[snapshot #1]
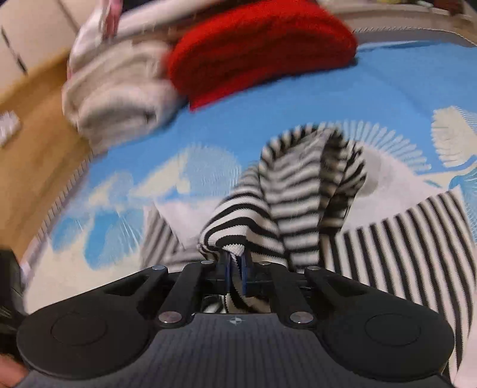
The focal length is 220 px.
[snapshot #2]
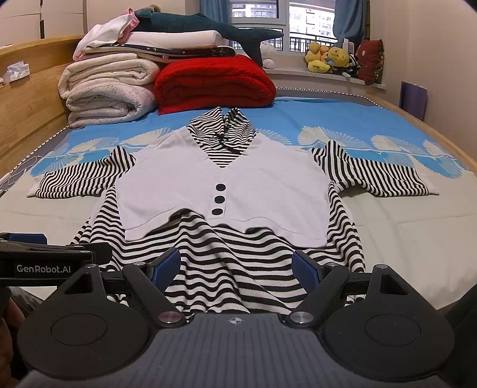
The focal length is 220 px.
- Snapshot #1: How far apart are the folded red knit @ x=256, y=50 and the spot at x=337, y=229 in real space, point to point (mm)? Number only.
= 515
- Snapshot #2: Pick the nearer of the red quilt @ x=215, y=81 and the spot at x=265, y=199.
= spot at x=265, y=199
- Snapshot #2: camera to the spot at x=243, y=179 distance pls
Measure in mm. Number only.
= 480
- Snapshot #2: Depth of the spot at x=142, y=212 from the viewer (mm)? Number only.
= 393
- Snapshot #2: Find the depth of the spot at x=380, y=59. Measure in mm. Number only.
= 1120
